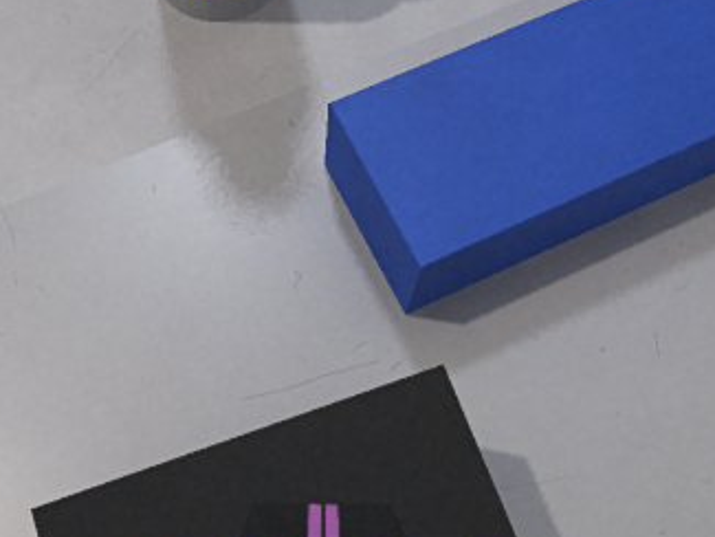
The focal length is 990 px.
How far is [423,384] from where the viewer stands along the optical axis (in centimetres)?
23.9

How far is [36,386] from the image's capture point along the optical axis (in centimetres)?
30.9

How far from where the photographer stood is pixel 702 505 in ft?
1.012

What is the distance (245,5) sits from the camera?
36.0cm

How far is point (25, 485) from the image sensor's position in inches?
11.69

